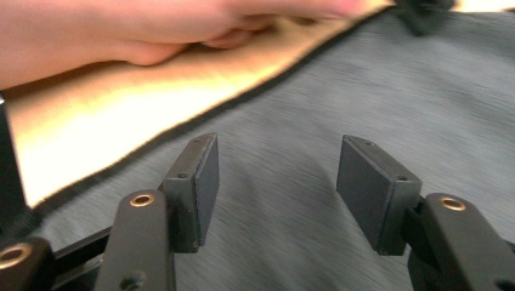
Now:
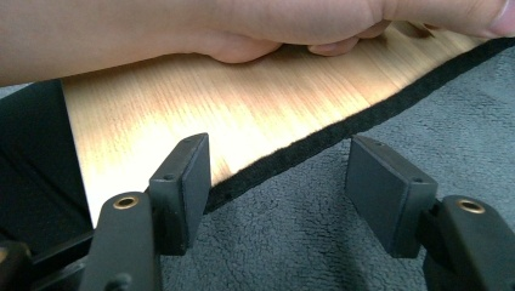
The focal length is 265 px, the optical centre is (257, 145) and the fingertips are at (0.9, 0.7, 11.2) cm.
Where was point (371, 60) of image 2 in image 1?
[264, 46]
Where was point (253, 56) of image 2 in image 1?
[161, 57]
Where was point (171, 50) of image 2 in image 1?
[92, 59]
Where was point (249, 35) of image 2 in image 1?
[145, 40]
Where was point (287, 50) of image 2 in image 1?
[195, 47]
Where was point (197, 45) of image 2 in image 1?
[110, 53]
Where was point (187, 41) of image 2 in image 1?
[100, 51]
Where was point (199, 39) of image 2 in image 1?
[109, 48]
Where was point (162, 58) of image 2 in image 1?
[87, 67]
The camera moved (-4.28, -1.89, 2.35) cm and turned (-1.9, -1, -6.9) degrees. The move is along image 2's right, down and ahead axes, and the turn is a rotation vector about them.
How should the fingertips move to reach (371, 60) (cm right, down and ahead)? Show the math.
Same point in image 1: (264, 46)
Lens distortion: small
With the camera's turn undone = (264, 46) rotated by (1.9, 1, 6.9) degrees = (281, 38)
Parallax in x = 281 - 371 = -90 px
Pixels from centre = 281 - 257 = 24 px
Depth = (focal length · move right - pixels from centre · move ahead) / parallax = (265 · (-4.28) - 24 · 2.35) / (-90) = (-1134.2 - 56.4) / (-90) = -1190.6 / (-90) = 13.2 cm
Right of the camera = (x - centre x) · depth / focal length = (371 - 257) · 13.2 / 265 = 5.7 cm
Down from the camera = (y - centre y) · depth / focal length = (60 - 145) · 13.2 / 265 = -4.2 cm
From the fingertips = (right, down, depth) - fingertips = (5.7, -4.2, 13.2) - (0.9, 0.7, 11.2) = (4.8, -4.9, 2.0) cm
Between the fingers? no
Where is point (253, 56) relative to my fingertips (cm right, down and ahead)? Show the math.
Same point in image 1: (161, 57)
Lens distortion: small
With the camera's turn undone = (161, 57) rotated by (1.9, 1, 6.9) degrees = (177, 37)
Parallax in x = 177 - 253 = -76 px
Pixels from centre = 177 - 257 = -80 px
Depth = (focal length · move right - pixels from centre · move ahead) / parallax = (265 · (-4.28) - (-80) · 2.35) / (-76) = (-1134.2 - (-188)) / (-76) = -946.2 / (-76) = 12.5 cm
Right of the camera = (x - centre x) · depth / focal length = (253 - 257) · 12.5 / 265 = -0.2 cm
Down from the camera = (y - centre y) · depth / focal length = (56 - 145) · 12.5 / 265 = -4.2 cm
From the fingertips = (right, down, depth) - fingertips = (-0.2, -4.2, 12.5) - (0.9, 0.7, 11.2) = (-1.1, -4.9, 1.3) cm
Between the fingers? no
